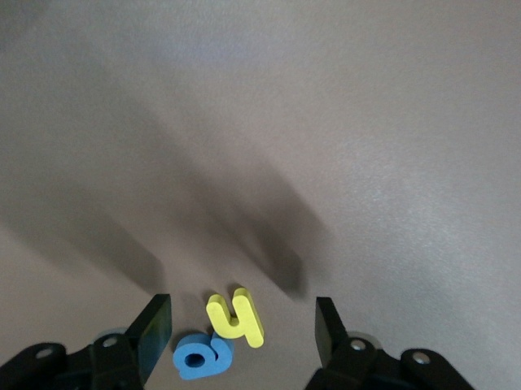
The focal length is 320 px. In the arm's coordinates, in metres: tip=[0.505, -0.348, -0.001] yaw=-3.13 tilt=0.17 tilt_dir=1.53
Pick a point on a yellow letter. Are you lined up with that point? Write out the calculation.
Yellow letter: pixel (229, 327)
Spot straight below the gripper: (243, 317)
Error right in the image ≈ -0.008 m
Error up in the image ≈ -0.005 m
Image right, in the arm's axes = (cos(yaw), sin(yaw)) = (cos(-3.13), sin(-3.13)) = (-1.000, -0.012)
Image up, in the arm's axes = (-sin(yaw), cos(yaw)) = (0.012, -1.000)
Move = error right × image right + error up × image up = -0.008 × (-1.000, -0.012) + (-0.005) × (0.012, -1.000) = (0.008, 0.005) m
Goal = tip + move = (0.505, -0.348) + (0.008, 0.005) = (0.513, -0.343) m
Length of the move = √(0.008² + 0.005²) = 0.009 m
Lined up (within 0.02 m)? 0.009 < 0.02, so yes
